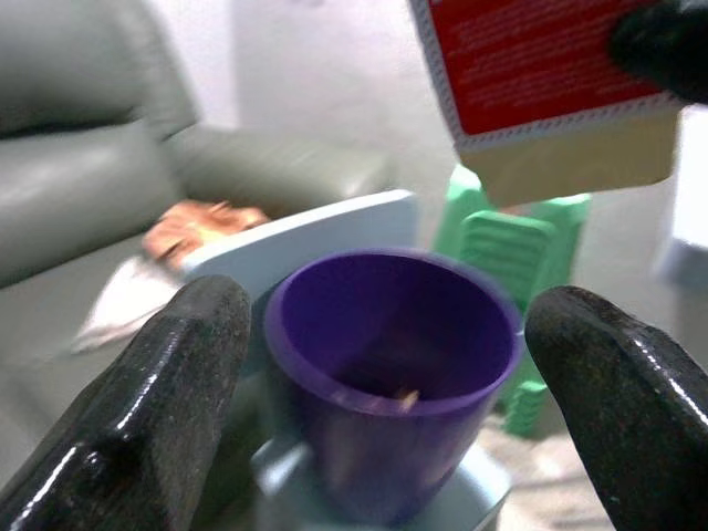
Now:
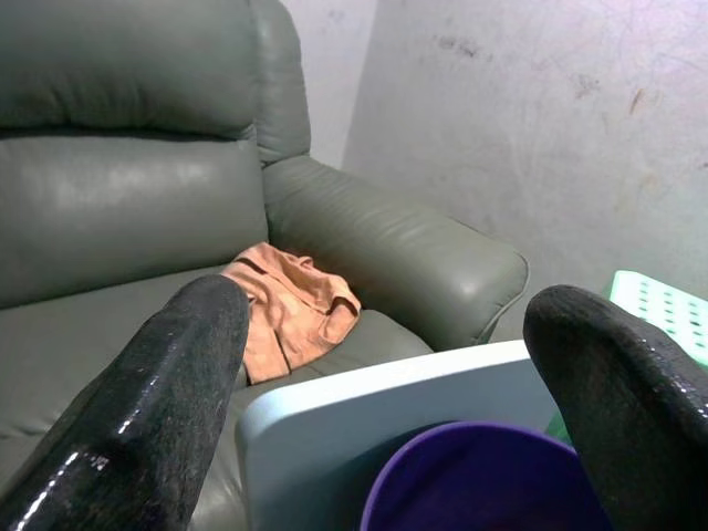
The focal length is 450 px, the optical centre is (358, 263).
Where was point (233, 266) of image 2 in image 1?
[158, 226]
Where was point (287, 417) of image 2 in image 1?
[206, 255]
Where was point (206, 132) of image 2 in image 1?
[99, 119]
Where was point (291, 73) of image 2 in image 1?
[162, 54]
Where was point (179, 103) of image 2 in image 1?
[67, 98]
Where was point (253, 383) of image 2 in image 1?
hidden
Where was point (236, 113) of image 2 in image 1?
[122, 98]
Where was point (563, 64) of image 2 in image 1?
out of view
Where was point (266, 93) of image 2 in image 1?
[144, 76]
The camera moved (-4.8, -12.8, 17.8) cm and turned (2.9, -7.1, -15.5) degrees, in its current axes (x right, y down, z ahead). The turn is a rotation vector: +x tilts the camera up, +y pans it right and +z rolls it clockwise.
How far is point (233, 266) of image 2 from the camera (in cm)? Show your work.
In image 1: (158, 226)
Lens distortion: small
With the camera's turn undone = (158, 226) rotated by (-2.9, 7.1, 15.5) degrees = (235, 207)
Disparity in y = 207 − 266 = -59 px
Pixels from centre = 207 − 263 = -56 px
Depth = (focal length × move down − pixels from centre × move ahead) ÷ disparity = (450 × (-12.8) − (-56) × 17.8) ÷ (-59) = (-5760 − (-996.8)) ÷ (-59) = -4763.2 ÷ (-59) = 80.7 cm
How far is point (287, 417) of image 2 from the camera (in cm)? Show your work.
In image 1: (206, 255)
Lens distortion: small
With the camera's turn undone = (206, 255) rotated by (-2.9, 7.1, 15.5) degrees = (270, 246)
Disparity in y = 246 − 417 = -171 px
Pixels from centre = 246 − 263 = -17 px
Depth = (focal length × move down − pixels from centre × move ahead) ÷ disparity = (450 × (-12.8) − (-17) × 17.8) ÷ (-171) = (-5760 − (-302.6)) ÷ (-171) = -5457.4 ÷ (-171) = 31.9 cm
